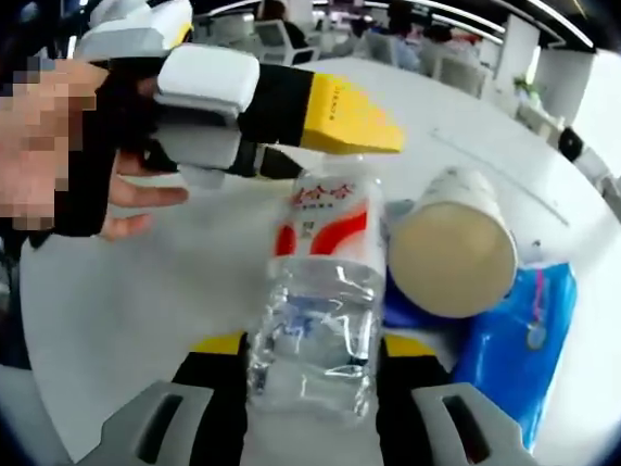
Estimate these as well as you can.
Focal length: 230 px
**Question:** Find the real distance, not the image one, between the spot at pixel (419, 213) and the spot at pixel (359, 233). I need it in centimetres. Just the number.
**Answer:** 2.8

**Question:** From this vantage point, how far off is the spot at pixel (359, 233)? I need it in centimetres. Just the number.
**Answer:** 9.3

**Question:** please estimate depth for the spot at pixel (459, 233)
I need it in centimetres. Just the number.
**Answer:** 8.3

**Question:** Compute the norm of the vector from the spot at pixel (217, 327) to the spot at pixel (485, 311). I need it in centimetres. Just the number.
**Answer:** 15.9

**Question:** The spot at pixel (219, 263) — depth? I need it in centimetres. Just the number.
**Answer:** 15.3

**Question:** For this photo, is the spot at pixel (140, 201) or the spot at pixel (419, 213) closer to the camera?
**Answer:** spot at pixel (419, 213)

